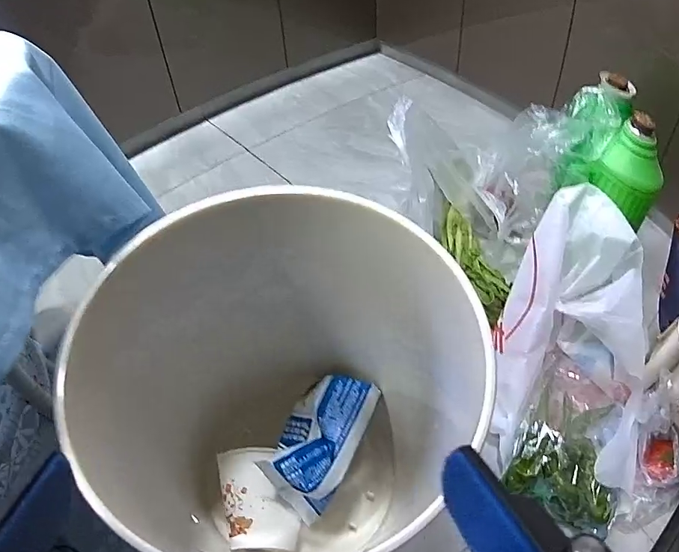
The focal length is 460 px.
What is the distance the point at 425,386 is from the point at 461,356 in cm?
6.4

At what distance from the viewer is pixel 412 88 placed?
124.2 cm

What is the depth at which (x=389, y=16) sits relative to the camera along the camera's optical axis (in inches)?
49.36

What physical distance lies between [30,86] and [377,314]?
9.69 inches

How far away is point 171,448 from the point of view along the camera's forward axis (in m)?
0.290

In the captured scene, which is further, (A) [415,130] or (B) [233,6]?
(B) [233,6]

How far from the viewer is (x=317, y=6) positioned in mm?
1136

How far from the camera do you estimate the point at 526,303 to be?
61.1 cm

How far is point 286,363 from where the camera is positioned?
1.168ft

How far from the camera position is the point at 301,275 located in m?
0.291

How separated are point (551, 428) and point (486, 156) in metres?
0.522

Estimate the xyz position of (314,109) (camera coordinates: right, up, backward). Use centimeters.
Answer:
(-5.3, 44.1, -116.6)

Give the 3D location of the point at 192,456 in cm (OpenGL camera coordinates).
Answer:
(-10.9, -13.7, -31.7)

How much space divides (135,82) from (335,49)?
625 mm

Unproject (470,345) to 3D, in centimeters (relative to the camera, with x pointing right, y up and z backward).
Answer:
(6.0, -3.0, -20.2)

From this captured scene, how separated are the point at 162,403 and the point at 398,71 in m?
1.286

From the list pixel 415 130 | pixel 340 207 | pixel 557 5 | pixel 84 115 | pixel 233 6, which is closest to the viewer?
pixel 340 207

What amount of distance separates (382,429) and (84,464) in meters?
0.257

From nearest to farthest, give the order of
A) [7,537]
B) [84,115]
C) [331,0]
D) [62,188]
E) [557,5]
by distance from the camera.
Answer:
[7,537], [62,188], [84,115], [557,5], [331,0]

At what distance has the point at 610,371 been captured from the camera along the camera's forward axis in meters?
0.636

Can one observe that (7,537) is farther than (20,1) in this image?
No

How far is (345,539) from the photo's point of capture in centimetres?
33.0

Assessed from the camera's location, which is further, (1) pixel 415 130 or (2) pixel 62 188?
(1) pixel 415 130
